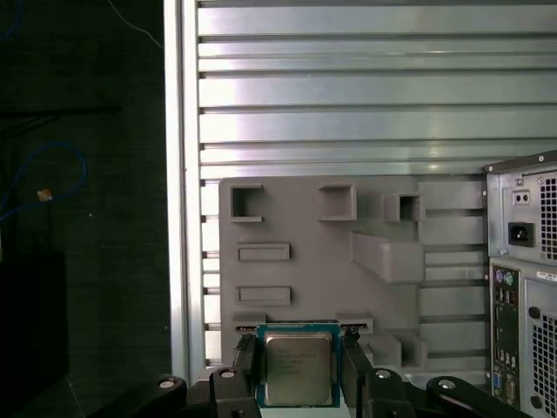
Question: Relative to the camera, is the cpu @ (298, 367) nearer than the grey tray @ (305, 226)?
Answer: yes

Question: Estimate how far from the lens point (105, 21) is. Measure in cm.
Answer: about 121.4 centimeters

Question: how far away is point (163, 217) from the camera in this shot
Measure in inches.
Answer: about 48.2 inches

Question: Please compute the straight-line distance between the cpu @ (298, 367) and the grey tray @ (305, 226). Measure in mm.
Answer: about 232 millimeters

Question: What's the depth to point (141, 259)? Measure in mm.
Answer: about 1219 millimeters

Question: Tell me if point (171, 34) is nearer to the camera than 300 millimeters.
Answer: no

